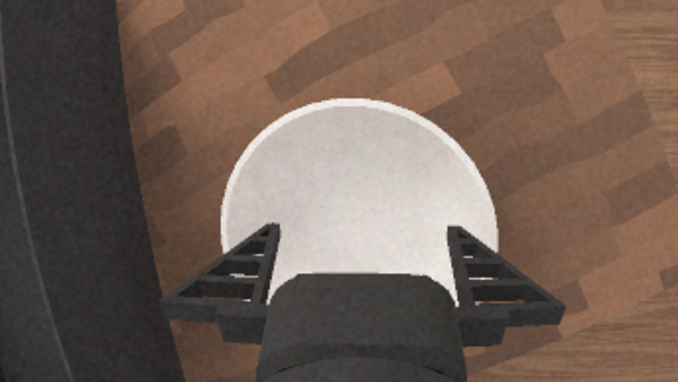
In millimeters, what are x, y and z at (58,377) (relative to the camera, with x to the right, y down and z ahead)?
(-204, 137, 311)

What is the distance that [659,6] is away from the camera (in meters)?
0.185

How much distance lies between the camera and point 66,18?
0.206 m

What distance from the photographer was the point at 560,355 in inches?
8.99

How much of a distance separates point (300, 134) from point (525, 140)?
0.099 metres

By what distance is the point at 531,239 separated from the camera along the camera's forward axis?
0.220m

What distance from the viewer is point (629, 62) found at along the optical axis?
194 millimetres

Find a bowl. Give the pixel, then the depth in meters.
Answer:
(357, 193), 0.231 meters

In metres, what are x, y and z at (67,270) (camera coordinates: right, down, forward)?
(-0.121, 0.036, 0.202)

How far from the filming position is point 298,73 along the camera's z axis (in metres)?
0.230

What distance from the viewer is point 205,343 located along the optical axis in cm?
27.3

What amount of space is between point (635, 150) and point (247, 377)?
0.771 feet

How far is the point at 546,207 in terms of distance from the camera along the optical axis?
0.216 meters
